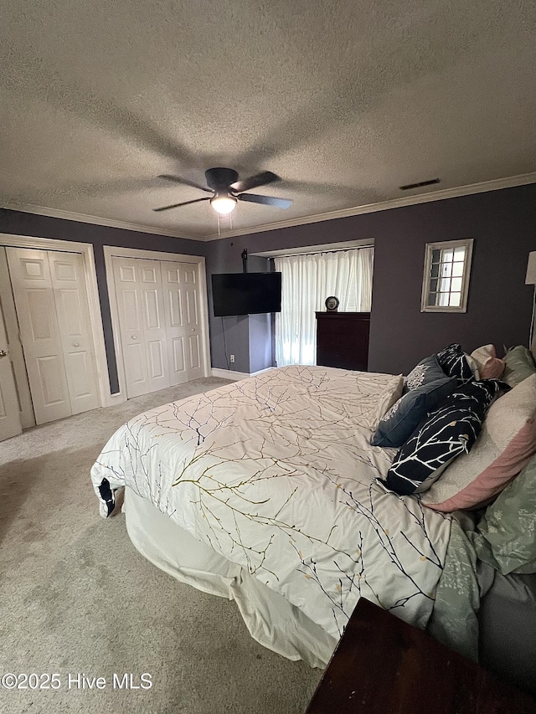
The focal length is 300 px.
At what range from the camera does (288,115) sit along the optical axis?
176cm

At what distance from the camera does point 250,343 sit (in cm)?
505

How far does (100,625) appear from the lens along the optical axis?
1346 millimetres

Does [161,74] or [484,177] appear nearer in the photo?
[161,74]

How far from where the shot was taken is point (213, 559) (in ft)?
4.99

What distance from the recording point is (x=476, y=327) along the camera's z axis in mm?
3092

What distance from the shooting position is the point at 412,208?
3.27m

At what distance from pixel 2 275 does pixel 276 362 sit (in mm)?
3958

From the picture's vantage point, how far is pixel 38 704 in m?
1.09

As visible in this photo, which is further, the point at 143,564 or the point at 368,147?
the point at 368,147

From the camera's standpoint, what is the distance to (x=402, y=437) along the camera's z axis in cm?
144

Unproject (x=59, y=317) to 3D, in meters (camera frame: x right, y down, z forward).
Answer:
(-2.54, -0.48, 3.65)

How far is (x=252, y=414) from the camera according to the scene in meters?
1.91

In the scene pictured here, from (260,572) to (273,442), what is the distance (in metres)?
0.55

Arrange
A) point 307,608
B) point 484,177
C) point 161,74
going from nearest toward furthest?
point 307,608 → point 161,74 → point 484,177

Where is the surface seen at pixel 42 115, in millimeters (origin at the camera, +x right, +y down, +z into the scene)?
(-1281, -1369, 1698)

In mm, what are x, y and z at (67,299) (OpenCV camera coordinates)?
(-2480, -715, 3699)

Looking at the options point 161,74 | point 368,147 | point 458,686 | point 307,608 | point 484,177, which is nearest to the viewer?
point 458,686

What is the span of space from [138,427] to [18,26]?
1811 mm

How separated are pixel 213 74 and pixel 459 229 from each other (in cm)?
275

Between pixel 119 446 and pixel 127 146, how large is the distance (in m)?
1.99

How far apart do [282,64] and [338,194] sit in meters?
1.90

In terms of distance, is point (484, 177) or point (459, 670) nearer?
point (459, 670)
